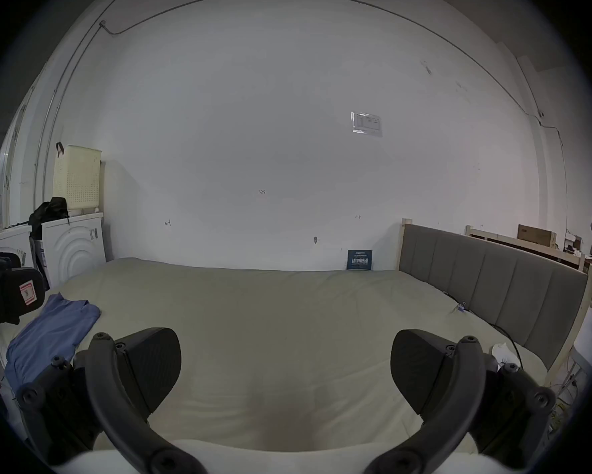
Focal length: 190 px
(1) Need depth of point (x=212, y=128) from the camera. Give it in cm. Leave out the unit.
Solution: 99.1
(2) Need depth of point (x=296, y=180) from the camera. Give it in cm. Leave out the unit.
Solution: 109.6
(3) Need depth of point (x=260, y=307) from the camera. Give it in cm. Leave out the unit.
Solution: 67.4
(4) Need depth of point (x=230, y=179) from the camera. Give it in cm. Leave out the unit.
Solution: 105.9
